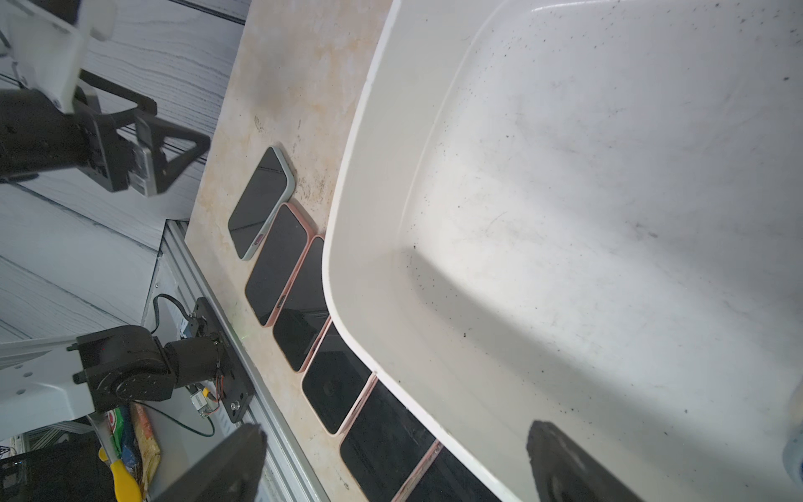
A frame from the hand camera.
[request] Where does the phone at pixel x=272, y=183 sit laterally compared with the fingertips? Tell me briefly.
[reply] Probably 170 millimeters to the left.
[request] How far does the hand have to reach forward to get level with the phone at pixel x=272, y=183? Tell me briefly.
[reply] The phone at pixel x=272, y=183 is 317 millimeters ahead.
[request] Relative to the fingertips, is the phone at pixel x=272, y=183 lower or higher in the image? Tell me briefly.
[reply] In the image, the phone at pixel x=272, y=183 appears higher than the fingertips.
